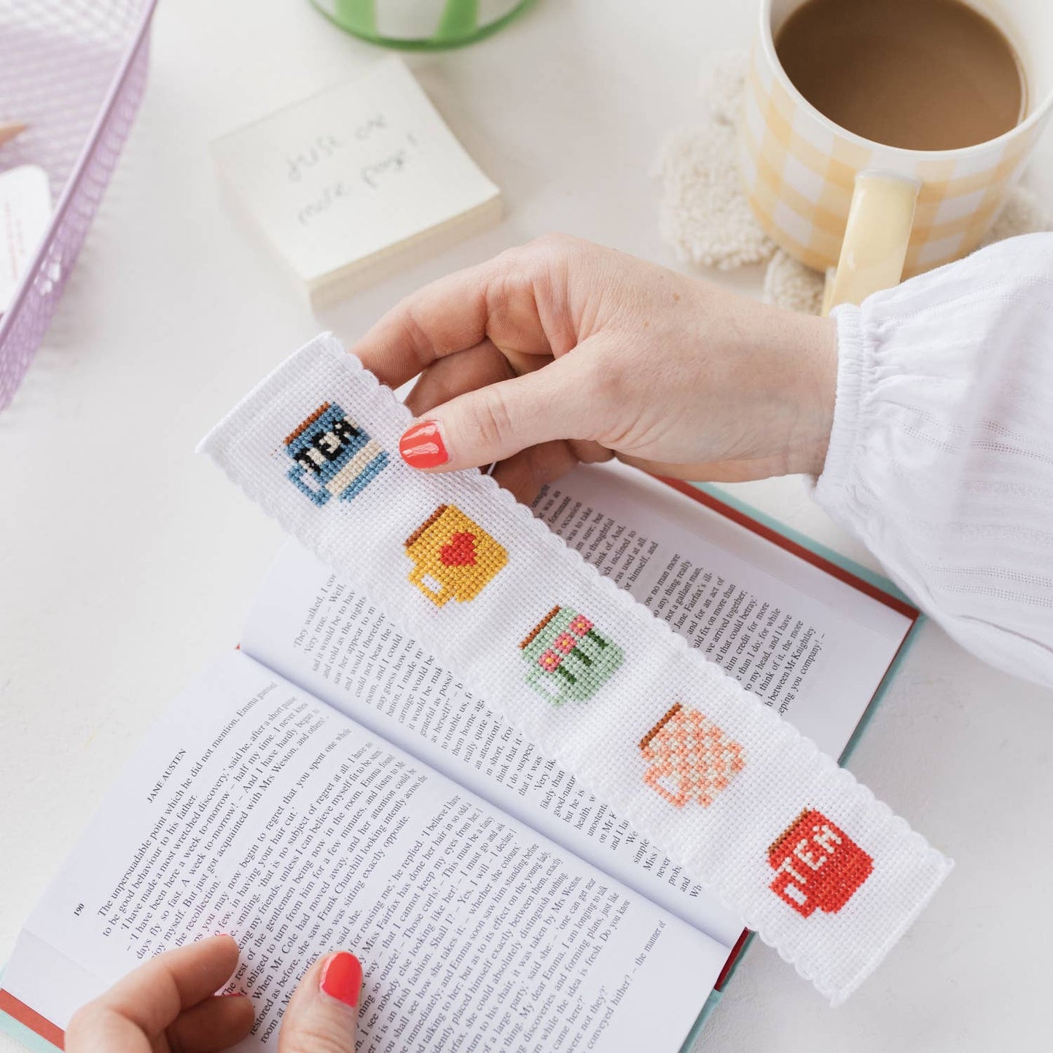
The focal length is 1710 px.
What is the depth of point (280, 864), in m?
0.534
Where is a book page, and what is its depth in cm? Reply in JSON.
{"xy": [484, 742], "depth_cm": 55.0}
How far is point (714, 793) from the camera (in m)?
0.514
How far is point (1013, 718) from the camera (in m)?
0.571
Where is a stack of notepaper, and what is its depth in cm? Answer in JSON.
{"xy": [356, 180], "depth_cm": 61.4}
